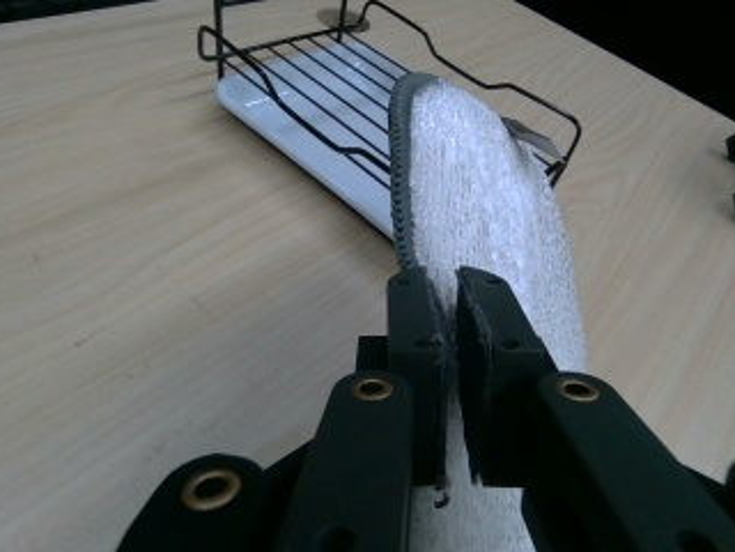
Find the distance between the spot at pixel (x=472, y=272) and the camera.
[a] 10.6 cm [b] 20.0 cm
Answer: [a] 10.6 cm
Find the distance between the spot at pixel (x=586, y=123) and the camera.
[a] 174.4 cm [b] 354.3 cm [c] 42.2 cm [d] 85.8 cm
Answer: [c] 42.2 cm
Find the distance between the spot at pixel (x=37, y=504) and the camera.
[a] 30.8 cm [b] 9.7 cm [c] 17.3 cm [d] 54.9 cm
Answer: [c] 17.3 cm
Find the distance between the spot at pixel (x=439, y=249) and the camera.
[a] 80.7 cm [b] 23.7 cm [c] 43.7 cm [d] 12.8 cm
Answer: [d] 12.8 cm
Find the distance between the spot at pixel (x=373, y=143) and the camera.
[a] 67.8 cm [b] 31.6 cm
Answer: [b] 31.6 cm
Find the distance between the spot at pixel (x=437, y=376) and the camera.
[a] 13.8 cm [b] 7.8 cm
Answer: [b] 7.8 cm
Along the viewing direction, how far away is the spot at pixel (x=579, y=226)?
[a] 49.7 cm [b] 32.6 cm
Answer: [b] 32.6 cm
